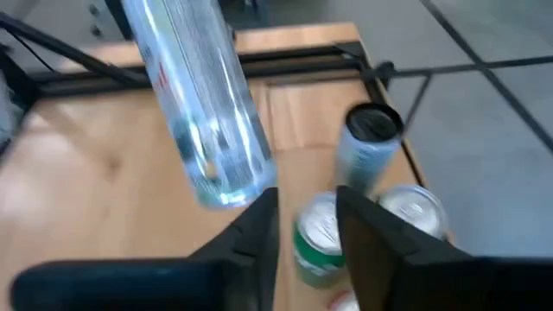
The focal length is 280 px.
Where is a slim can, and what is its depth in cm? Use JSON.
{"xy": [371, 133], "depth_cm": 26.3}
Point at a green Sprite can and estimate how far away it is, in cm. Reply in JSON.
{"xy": [317, 249], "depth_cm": 23.7}
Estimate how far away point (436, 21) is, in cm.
245.6
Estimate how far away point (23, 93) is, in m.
0.594
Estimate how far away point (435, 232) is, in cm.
23.7
